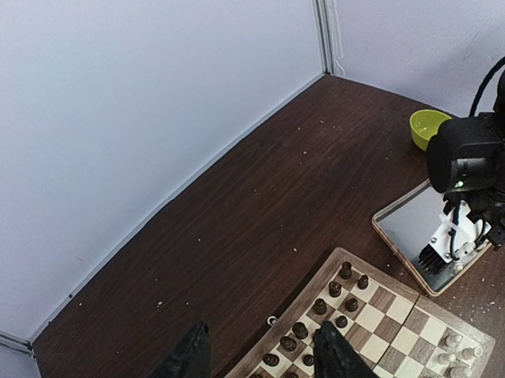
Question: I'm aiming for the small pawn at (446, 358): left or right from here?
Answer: right

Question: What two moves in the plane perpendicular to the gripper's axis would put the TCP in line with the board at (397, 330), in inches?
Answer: 6.9 inches right, 7.4 inches down

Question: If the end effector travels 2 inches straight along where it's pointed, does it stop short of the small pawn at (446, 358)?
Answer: yes

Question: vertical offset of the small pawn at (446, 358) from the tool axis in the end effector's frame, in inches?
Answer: 7.9 inches down

